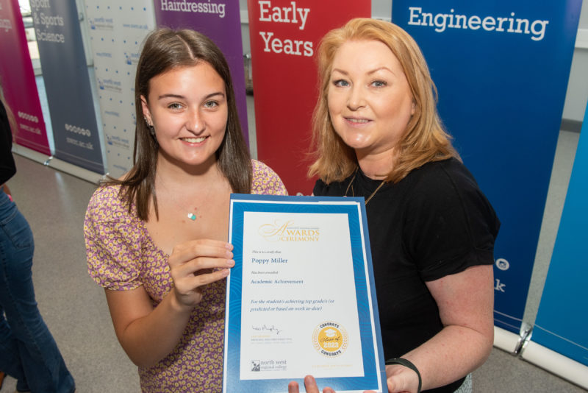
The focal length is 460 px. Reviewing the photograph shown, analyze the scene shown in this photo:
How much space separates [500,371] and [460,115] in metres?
1.47

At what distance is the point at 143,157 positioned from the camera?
138 cm

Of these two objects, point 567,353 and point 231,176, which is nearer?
point 231,176

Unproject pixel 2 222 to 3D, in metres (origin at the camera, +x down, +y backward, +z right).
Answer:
(0.11, -1.98, -1.24)

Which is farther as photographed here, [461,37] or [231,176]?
[461,37]

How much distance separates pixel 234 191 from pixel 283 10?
6.09 feet

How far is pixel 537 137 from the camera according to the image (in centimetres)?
225

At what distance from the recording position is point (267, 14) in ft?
9.83

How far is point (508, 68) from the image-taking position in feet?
7.32

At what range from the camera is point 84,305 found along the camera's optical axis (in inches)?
130

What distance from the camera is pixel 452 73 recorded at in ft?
7.95

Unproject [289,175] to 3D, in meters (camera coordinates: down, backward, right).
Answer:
(-0.15, -3.32, -0.03)

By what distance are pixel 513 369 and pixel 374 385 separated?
6.77 ft

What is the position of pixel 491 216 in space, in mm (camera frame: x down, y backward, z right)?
(48, -1147, 488)

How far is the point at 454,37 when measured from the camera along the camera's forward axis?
7.72 feet

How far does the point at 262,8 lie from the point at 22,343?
7.75 feet

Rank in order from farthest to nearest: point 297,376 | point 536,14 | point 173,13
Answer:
point 173,13 → point 536,14 → point 297,376

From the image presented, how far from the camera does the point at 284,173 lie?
3.35 meters

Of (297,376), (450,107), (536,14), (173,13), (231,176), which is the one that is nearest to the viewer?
(297,376)

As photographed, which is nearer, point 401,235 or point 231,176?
point 401,235

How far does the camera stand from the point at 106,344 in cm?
295

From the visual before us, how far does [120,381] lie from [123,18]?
9.54 ft

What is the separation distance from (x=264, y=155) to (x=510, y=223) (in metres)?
1.72
